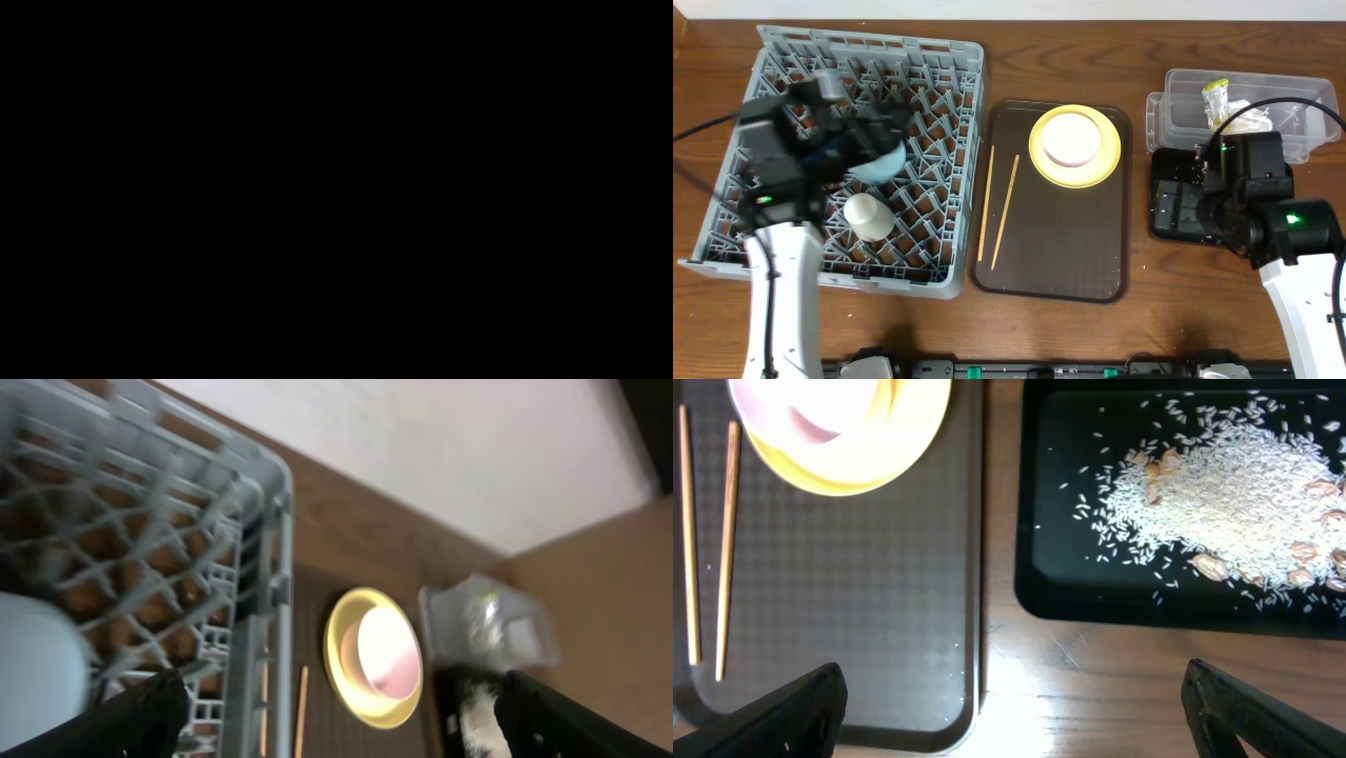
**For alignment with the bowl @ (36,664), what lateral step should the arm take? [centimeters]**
15.6 cm to the left

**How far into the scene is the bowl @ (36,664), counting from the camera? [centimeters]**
17.5 cm

